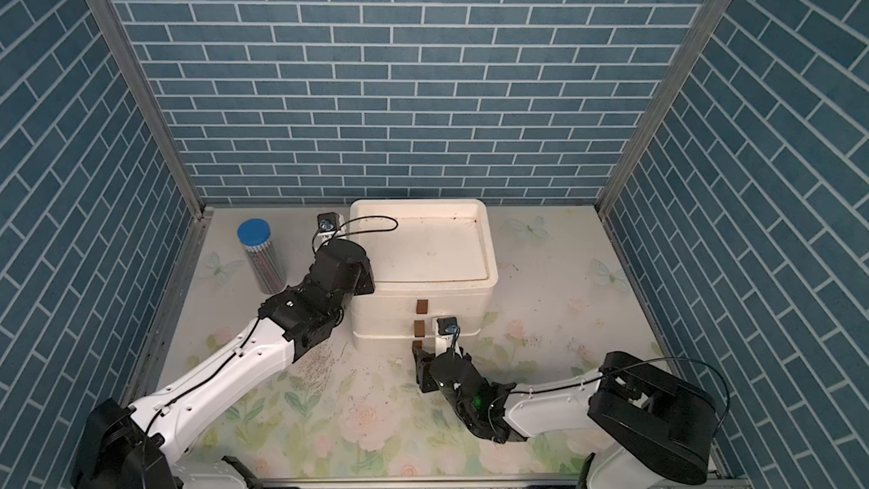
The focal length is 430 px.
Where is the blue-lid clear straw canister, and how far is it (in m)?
(255, 233), 0.903 m
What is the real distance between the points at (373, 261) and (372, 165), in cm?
43.0
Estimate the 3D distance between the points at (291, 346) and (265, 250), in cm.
43.8
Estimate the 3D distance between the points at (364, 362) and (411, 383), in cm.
11.0
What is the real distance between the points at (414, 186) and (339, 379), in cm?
57.7
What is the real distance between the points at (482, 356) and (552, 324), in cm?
19.8
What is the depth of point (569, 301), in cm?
104.4
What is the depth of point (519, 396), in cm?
63.7
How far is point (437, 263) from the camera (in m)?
0.808
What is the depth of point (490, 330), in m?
0.993
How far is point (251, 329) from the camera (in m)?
0.528
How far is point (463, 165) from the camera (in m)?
1.153
